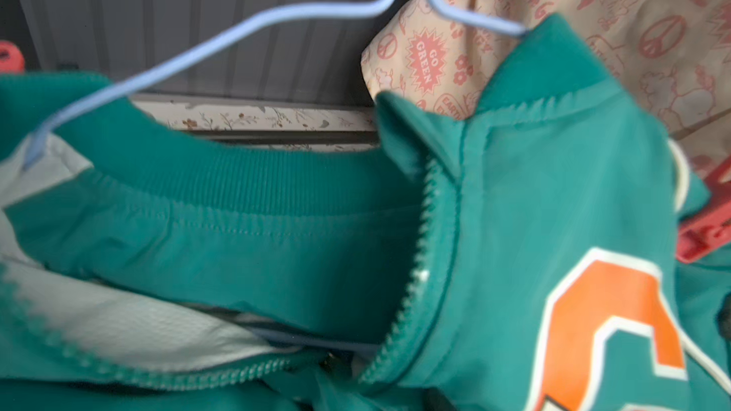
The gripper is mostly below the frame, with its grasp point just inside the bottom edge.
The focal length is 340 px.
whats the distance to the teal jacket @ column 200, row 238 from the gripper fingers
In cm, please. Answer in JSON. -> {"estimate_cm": 6.4}
